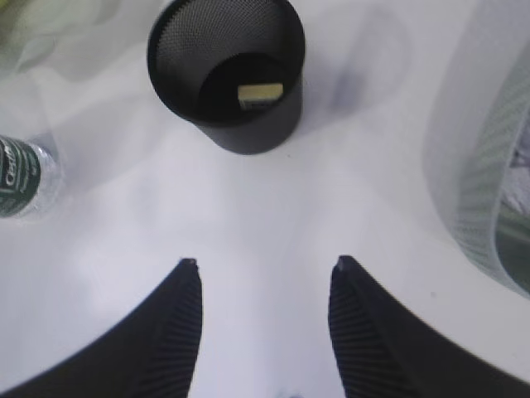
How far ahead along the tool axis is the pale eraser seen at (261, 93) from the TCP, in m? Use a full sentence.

In the pointing direction, the distance still to close between the jaws and the pale eraser seen at (261, 93) is 0.18 metres.

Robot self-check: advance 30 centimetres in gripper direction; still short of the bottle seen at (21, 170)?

No.

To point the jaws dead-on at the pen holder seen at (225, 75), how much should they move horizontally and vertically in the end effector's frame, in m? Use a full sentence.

The in-plane displacement from the gripper axis to the pen holder seen at (225, 75) amounts to 0.02 metres to the left and 0.02 metres up.

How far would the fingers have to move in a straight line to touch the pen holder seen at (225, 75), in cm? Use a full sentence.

The distance from the fingertips to the pen holder seen at (225, 75) is 22 centimetres.

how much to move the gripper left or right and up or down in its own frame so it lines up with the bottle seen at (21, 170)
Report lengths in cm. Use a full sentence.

The alignment correction needed for the bottle seen at (21, 170) in the tool frame is 16 centimetres to the left and 3 centimetres down.

